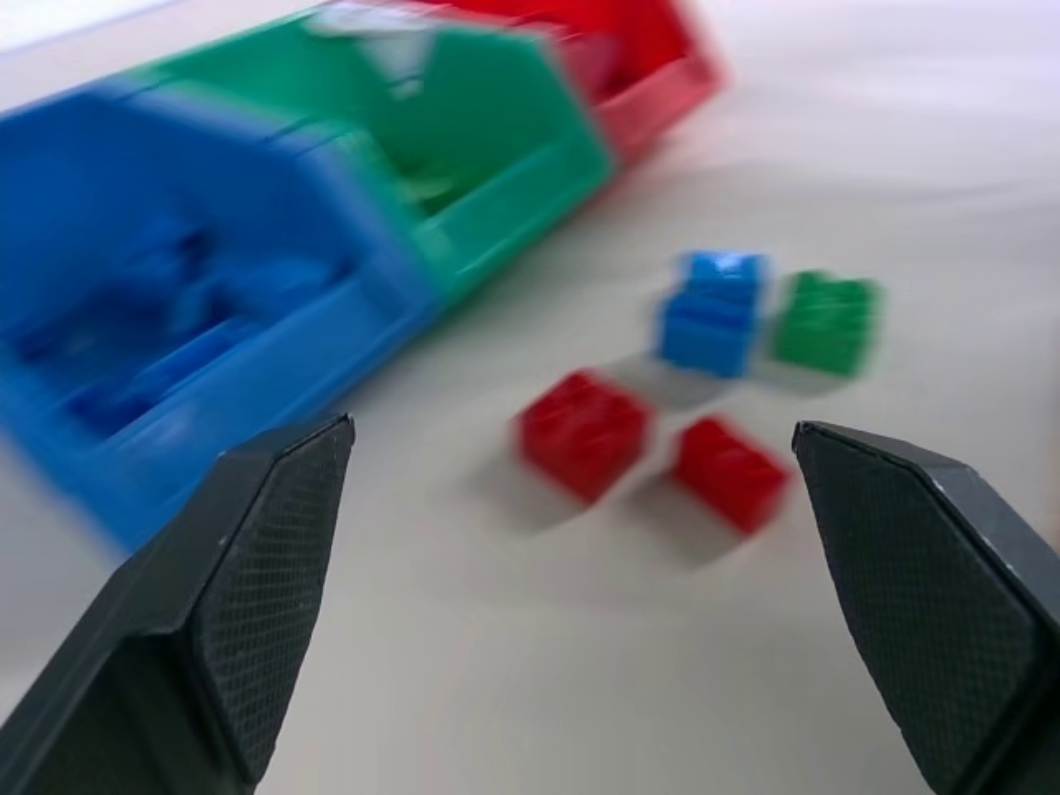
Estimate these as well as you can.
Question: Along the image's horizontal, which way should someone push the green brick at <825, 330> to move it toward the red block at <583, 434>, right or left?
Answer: Left

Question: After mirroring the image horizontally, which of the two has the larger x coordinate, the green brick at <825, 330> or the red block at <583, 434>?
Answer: The red block

